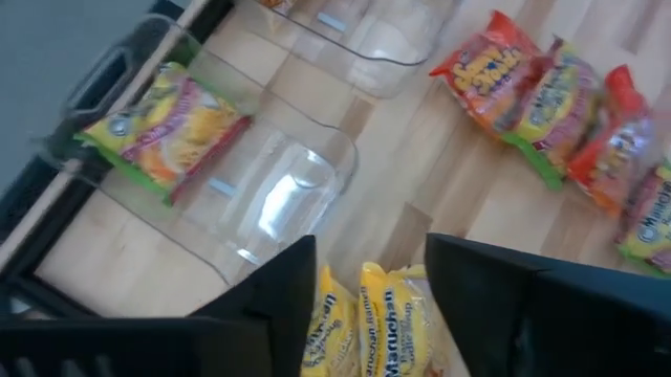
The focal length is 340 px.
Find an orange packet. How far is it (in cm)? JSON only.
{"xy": [490, 72], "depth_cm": 40.3}
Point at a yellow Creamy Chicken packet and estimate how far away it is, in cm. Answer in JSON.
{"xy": [396, 319], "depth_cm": 32.2}
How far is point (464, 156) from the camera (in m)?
0.427
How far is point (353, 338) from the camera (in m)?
0.336
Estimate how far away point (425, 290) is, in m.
0.357
